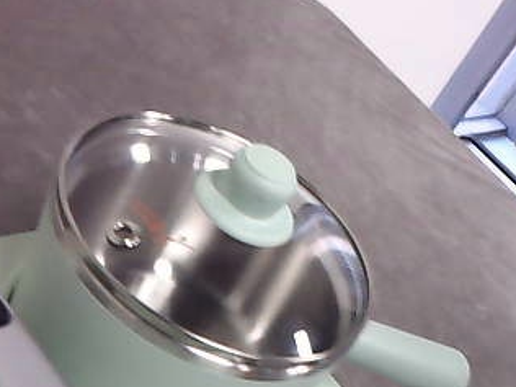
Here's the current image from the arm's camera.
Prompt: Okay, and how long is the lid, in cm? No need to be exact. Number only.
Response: 15

